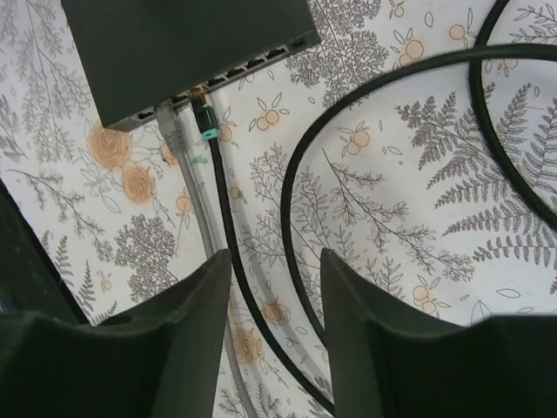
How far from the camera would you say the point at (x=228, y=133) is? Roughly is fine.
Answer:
It's about 24 centimeters away.
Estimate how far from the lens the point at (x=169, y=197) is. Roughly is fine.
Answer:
It's 26 centimeters away.
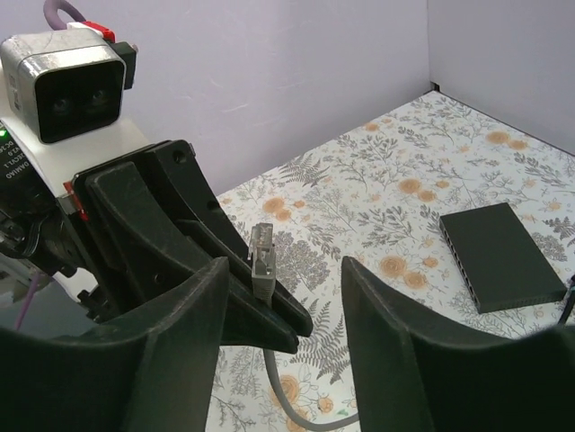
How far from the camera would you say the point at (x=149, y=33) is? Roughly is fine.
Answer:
It's about 62 centimeters away.
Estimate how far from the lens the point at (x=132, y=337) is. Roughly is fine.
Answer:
It's 7 centimeters away.
